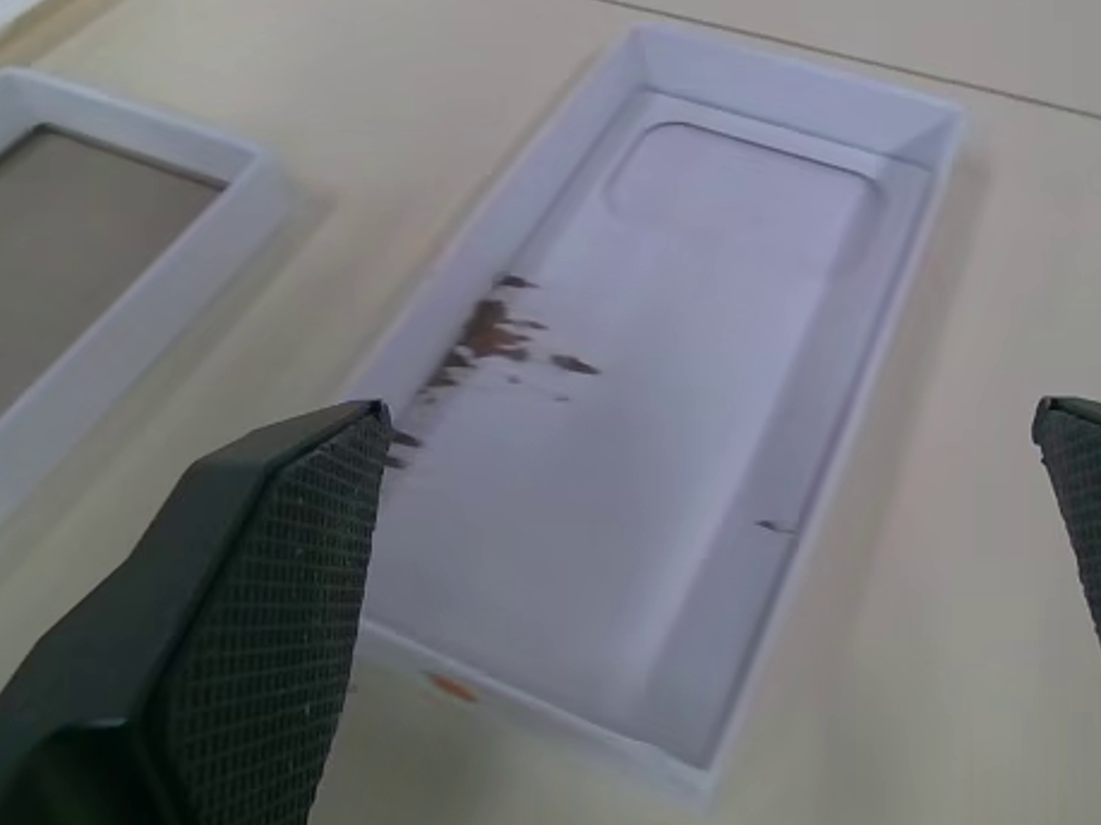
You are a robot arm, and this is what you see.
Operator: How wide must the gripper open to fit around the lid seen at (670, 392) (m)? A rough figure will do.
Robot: My estimate is 0.10 m.
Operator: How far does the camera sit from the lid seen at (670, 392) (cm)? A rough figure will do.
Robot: That's 22 cm.
